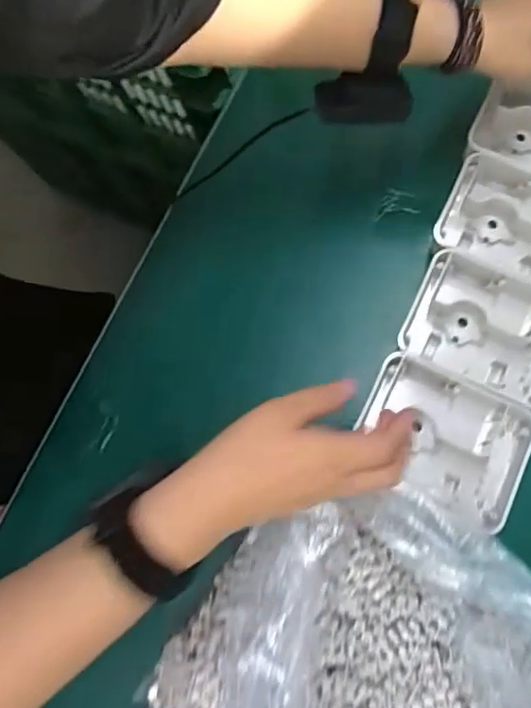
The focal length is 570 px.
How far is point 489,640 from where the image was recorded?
0.402m

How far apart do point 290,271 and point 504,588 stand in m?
0.318

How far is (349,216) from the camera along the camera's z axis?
532mm

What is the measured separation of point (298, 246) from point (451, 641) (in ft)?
1.141

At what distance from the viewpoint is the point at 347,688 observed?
416 millimetres

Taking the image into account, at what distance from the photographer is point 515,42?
1.164 feet

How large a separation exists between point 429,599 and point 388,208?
0.330 metres

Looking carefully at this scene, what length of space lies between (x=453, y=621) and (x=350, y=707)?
89mm

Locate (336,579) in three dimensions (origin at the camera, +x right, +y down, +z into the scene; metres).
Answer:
(0.059, 0.153, 0.419)

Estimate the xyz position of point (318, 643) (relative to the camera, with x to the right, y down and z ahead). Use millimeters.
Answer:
(46, 194, 420)

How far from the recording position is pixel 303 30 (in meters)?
0.343

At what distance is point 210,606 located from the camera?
44.7 centimetres

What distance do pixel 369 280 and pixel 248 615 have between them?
0.956 ft

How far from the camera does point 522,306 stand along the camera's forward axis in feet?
1.515

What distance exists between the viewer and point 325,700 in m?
0.410

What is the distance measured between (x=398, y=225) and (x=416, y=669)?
35.8 centimetres

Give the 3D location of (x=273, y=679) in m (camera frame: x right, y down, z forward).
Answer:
(0.014, 0.194, 0.381)

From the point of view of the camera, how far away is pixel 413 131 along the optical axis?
0.485m
